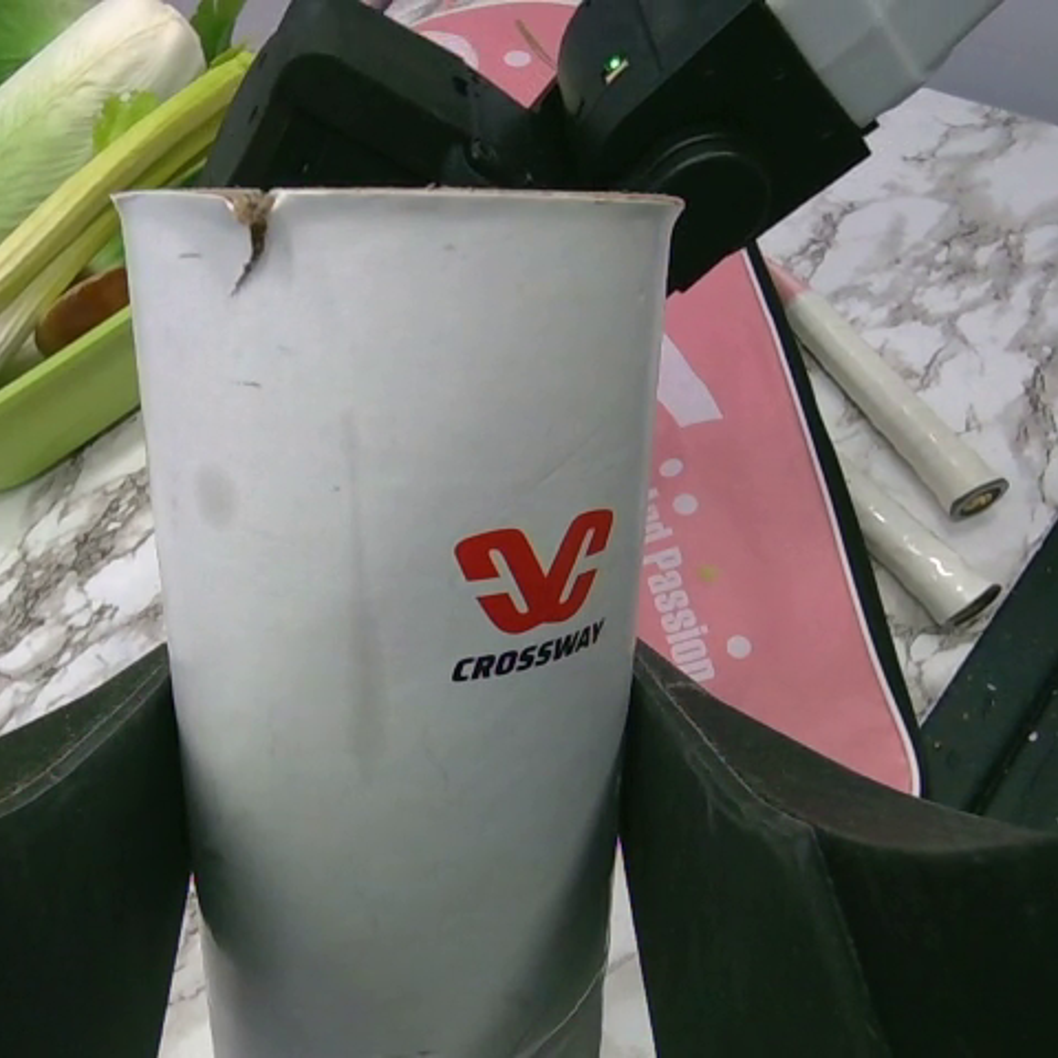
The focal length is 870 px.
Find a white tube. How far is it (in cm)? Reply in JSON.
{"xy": [966, 486], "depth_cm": 42.6}
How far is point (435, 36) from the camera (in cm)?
68.5
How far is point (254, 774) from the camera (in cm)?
9.8
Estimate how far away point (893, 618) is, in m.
0.416
